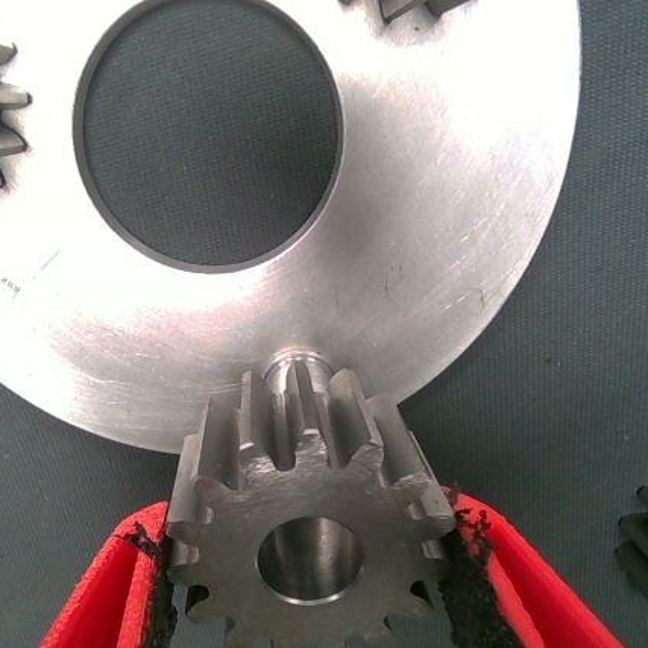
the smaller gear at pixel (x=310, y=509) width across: 3.9 centimeters.
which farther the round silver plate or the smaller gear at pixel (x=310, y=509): The round silver plate.
